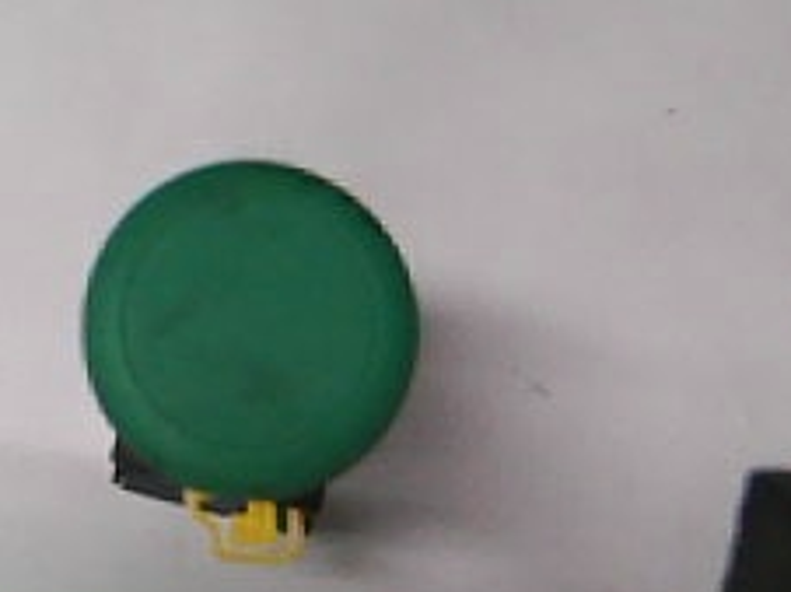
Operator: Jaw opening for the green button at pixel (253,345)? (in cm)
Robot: 3.6 cm.
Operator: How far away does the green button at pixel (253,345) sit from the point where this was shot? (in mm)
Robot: 184 mm.
